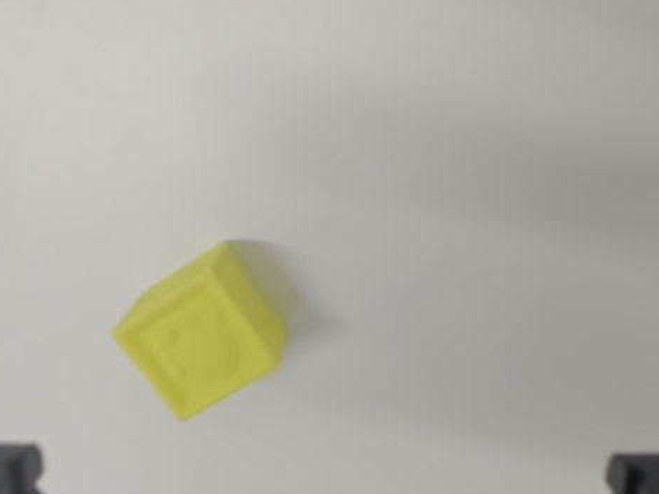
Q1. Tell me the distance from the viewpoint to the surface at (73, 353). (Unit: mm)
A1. Depth: 365 mm.

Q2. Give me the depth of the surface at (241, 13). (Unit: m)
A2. Looks like 0.325 m.

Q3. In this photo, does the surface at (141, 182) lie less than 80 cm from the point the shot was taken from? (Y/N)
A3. Y

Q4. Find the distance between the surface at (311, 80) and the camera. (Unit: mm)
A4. 332 mm, roughly.

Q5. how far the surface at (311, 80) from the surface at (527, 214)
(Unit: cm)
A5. The distance is about 12.1 cm.

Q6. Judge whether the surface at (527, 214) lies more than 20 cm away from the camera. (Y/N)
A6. Y

